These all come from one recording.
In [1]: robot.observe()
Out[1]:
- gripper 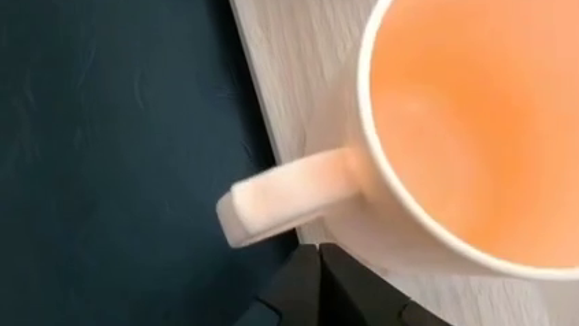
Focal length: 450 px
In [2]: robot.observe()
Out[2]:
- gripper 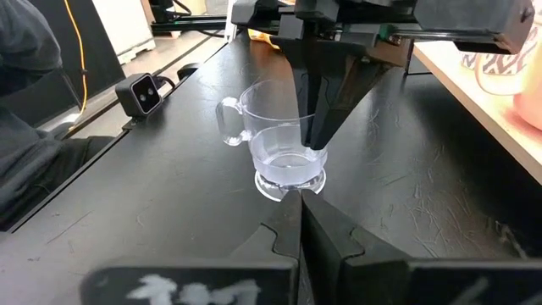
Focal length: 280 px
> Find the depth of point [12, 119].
54.3 cm
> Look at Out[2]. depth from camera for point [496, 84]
27.2 cm
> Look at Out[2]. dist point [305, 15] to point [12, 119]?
65.6 cm
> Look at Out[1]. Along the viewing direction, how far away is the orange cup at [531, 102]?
15.1 cm
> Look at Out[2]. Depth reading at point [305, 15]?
16.9 cm
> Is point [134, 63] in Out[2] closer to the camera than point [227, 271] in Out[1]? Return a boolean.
False
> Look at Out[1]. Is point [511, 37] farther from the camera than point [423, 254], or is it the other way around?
Point [511, 37]
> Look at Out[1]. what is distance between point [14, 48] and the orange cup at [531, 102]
23.7 cm
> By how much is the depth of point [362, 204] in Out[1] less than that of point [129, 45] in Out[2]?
256.6 cm
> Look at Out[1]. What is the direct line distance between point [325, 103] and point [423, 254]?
9.5 cm
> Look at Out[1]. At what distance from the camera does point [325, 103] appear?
19.8 cm
